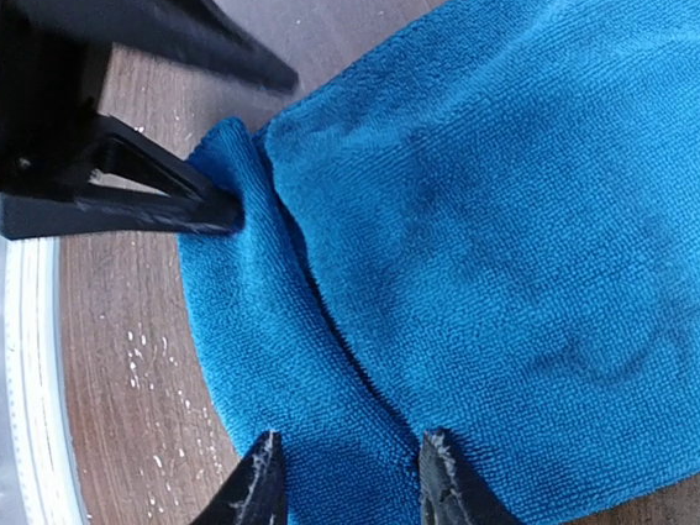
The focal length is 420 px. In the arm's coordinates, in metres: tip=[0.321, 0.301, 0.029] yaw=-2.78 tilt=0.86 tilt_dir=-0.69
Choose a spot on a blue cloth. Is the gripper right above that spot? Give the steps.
Blue cloth: pixel (484, 250)
Going straight down, the gripper lands at: (358, 448)
Offset right in the picture ≈ 0.033 m
Offset up in the picture ≈ 0.046 m
Picture right, in the arm's axes = (cos(yaw), sin(yaw)) = (cos(-2.78), sin(-2.78)) = (-0.935, -0.354)
Picture up, in the arm's axes = (-sin(yaw), cos(yaw)) = (0.354, -0.935)
Move = offset right · picture right + offset up · picture up = 0.033 · (-0.935, -0.354) + 0.046 · (0.354, -0.935) = (-0.015, -0.055) m
Goal = tip + move = (0.321, 0.301) + (-0.015, -0.055) = (0.306, 0.246) m
Length of the move = √((-0.015)² + (-0.055)²) = 0.057 m
Lined up (within 0.02 m)? 0.057 ≥ 0.02, so no
